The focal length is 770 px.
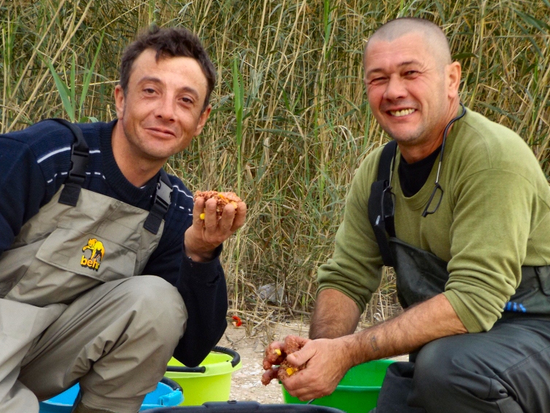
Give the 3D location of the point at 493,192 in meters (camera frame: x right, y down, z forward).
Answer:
(0.65, -0.04, 2.32)

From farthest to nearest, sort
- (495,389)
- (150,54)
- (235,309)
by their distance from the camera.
(235,309)
(150,54)
(495,389)

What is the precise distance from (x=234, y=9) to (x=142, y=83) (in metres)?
2.35

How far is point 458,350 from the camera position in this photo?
7.30 feet

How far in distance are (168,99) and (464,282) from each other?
43.2 inches

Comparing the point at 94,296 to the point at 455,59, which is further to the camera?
the point at 455,59

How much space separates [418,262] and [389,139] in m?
2.22

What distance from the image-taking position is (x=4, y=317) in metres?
2.21

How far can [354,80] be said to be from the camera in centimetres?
468

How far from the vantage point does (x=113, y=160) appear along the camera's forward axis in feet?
8.06

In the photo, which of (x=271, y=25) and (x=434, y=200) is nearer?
(x=434, y=200)

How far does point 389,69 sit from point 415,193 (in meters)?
0.42

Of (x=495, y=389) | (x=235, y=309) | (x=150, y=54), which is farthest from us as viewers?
(x=235, y=309)

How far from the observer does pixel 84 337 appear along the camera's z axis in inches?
91.5

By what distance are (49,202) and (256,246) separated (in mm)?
2395

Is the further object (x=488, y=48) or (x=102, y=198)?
(x=488, y=48)

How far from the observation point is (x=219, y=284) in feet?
7.91

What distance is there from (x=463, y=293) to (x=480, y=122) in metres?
0.59

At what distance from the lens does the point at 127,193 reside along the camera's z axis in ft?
8.03

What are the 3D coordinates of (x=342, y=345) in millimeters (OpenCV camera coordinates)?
(205, 420, 2342)

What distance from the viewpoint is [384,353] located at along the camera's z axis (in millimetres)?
2329

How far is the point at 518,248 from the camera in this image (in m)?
2.29

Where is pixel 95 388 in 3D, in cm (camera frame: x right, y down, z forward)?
(-53, 54, 224)
